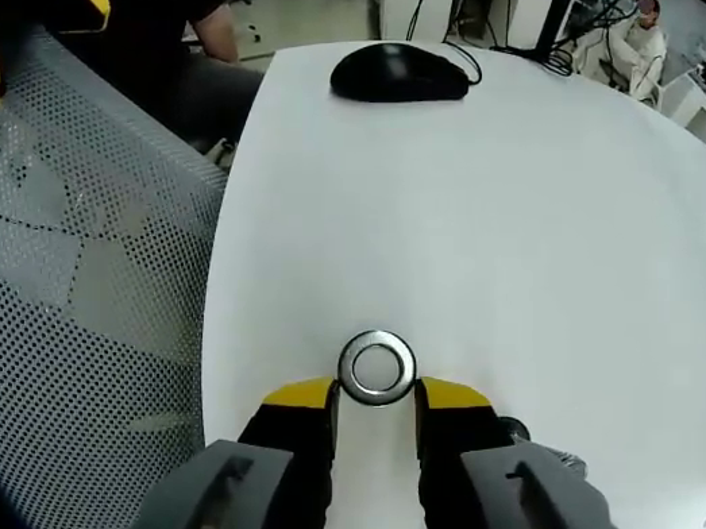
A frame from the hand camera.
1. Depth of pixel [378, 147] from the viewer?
About 178 millimeters
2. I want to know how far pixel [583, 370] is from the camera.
About 115 millimeters
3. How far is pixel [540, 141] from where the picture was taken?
About 178 millimeters
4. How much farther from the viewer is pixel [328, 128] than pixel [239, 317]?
About 46 millimeters
